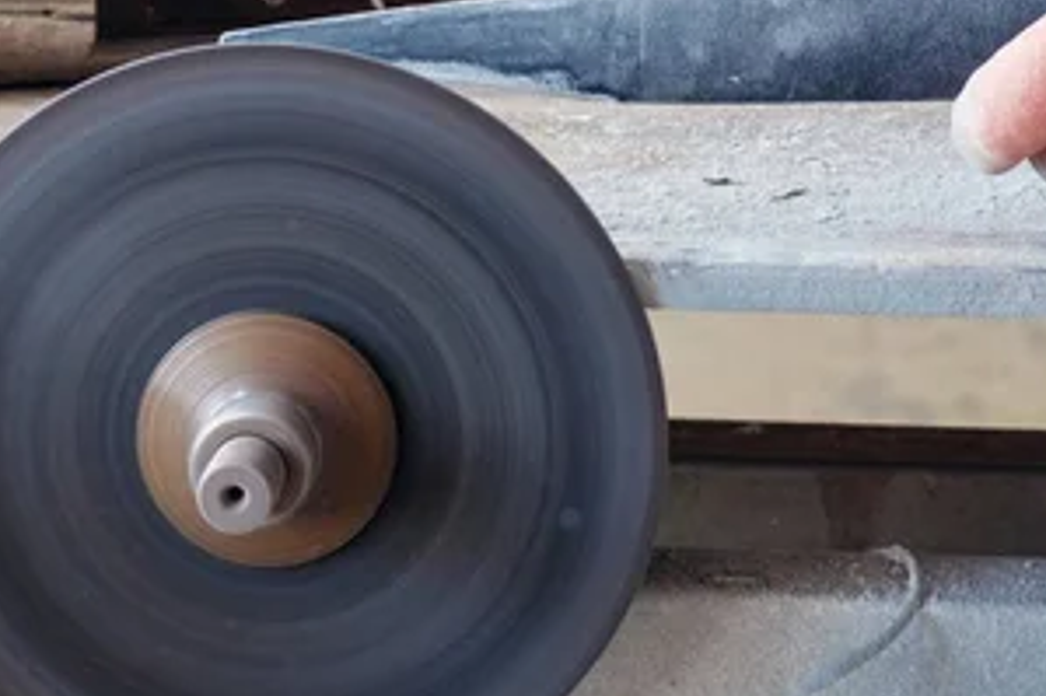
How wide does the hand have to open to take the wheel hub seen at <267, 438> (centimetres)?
6.5
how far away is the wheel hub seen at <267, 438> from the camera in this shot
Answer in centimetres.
97.4
